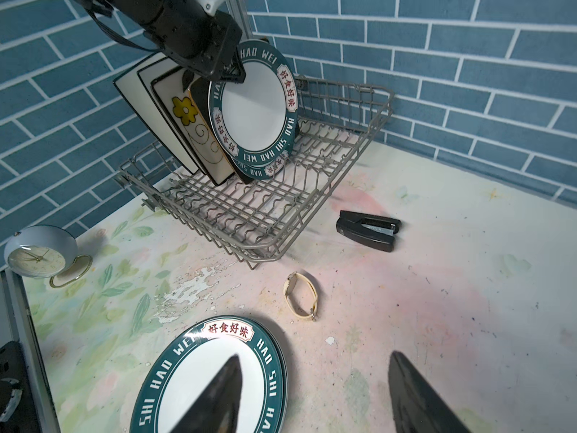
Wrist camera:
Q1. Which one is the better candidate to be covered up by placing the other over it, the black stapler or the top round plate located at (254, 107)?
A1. the black stapler

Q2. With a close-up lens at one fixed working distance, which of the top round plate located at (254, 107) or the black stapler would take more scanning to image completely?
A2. the top round plate

